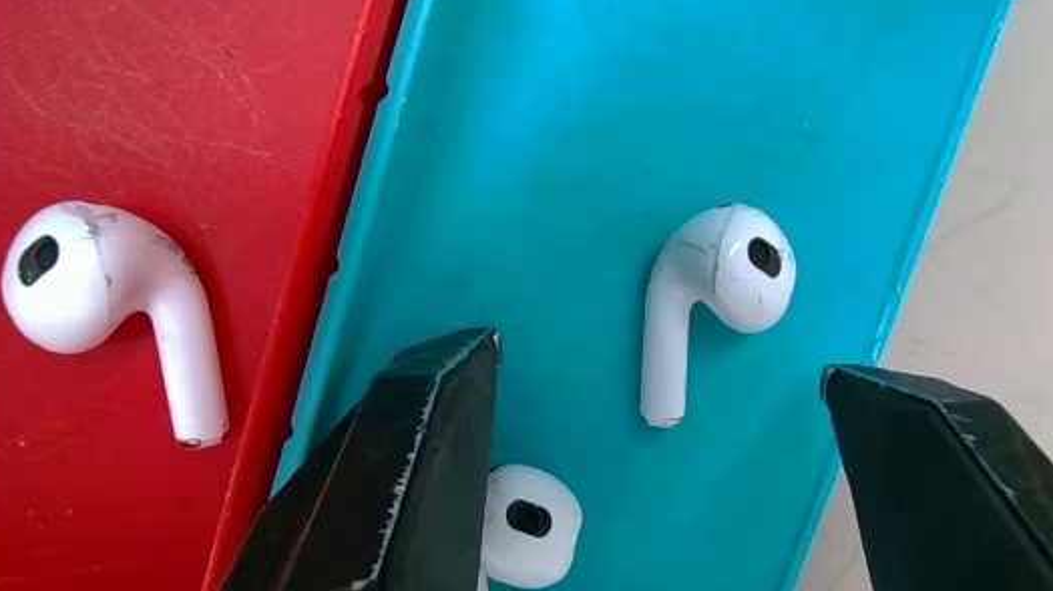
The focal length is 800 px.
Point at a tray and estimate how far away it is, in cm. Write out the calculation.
Position in the image: (579, 55)
Edges: (384, 102), (895, 316)
Apparent span = √((895 − 384)² + (316 − 102)²) = 554 px
Physical span ≈ 7.7 cm
Depth = focal length × physical span / apparent span = 800 × 7.7 / 554 = 11.1 cm
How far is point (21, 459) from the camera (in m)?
0.102
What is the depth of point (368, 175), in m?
0.092
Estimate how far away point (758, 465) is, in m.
0.115
